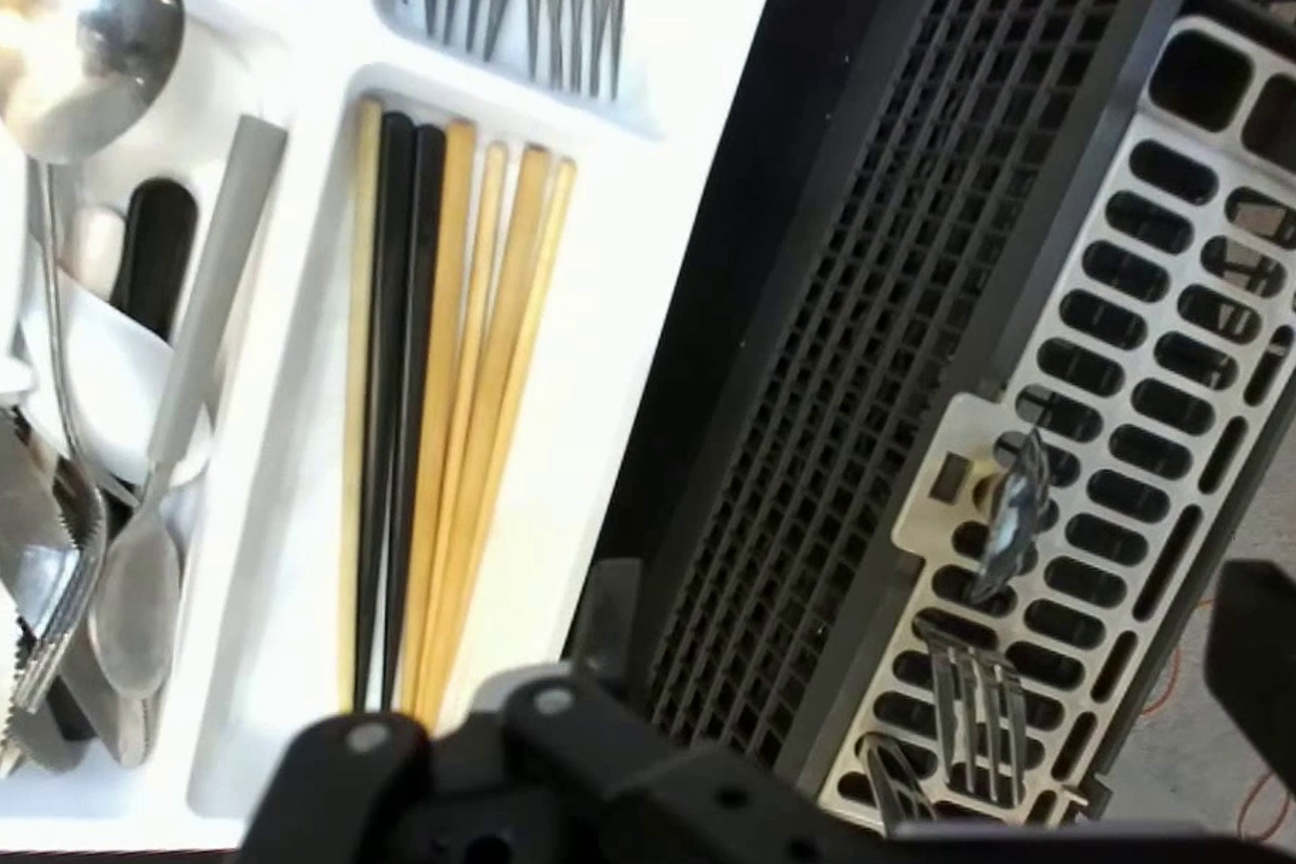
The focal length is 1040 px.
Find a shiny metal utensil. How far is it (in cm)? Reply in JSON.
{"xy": [138, 590], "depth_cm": 27.7}
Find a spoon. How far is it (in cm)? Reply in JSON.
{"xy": [81, 50], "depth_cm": 22.2}
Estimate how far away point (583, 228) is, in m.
0.316
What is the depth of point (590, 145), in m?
0.287
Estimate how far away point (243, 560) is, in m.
0.290
